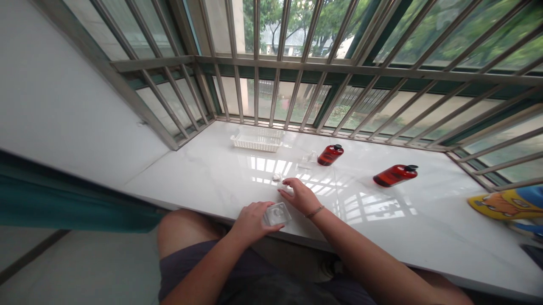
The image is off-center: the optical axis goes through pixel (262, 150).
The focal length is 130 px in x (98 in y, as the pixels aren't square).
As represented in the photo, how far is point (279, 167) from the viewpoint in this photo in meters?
1.28

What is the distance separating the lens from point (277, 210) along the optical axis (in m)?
0.39

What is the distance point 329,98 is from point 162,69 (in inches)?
30.03

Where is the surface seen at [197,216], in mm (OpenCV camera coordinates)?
(-262, 349, 525)

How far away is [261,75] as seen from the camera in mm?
652

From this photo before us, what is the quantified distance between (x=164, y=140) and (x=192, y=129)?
0.727 feet

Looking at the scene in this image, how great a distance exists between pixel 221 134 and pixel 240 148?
0.42m

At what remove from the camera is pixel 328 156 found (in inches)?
23.34

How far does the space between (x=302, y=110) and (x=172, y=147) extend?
4.89 meters

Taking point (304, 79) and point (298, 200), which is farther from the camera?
point (304, 79)

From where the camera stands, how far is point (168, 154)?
65.1 cm

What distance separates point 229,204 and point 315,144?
750 millimetres

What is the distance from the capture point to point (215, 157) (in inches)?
42.28

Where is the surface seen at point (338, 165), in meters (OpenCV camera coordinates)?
(0.532, 0.136, 0.921)

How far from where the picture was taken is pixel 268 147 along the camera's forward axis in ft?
2.13

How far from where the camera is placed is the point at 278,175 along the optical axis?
53.5 centimetres

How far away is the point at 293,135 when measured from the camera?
2.918ft

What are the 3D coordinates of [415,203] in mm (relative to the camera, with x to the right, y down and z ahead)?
(1008, 464, 862)

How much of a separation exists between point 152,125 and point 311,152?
26.61 inches
